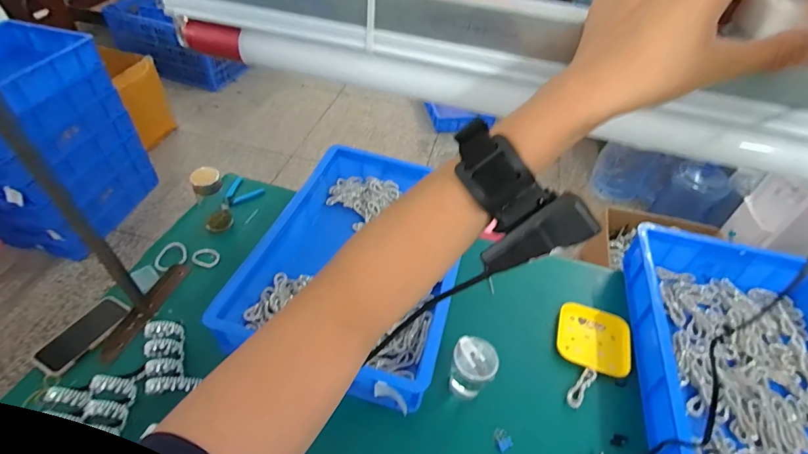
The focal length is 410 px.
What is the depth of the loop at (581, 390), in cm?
78.0
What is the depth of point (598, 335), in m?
0.839
